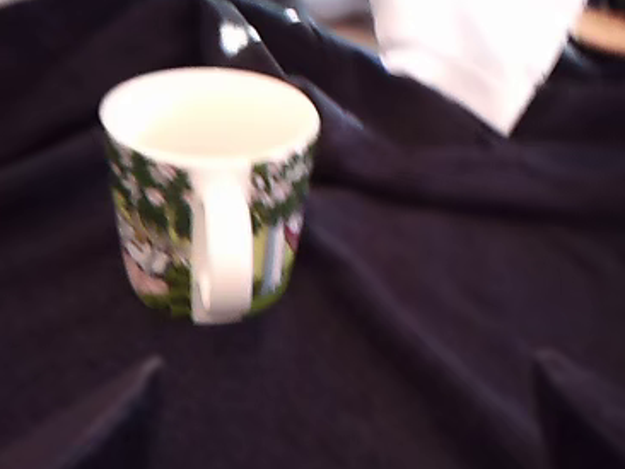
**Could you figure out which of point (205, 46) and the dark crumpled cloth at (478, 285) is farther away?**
point (205, 46)

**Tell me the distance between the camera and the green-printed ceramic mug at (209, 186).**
10.2 in

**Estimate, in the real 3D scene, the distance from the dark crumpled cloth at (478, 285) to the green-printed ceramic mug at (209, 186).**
5.5 in

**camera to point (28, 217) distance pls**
13.6 in

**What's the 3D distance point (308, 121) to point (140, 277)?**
3.5 in

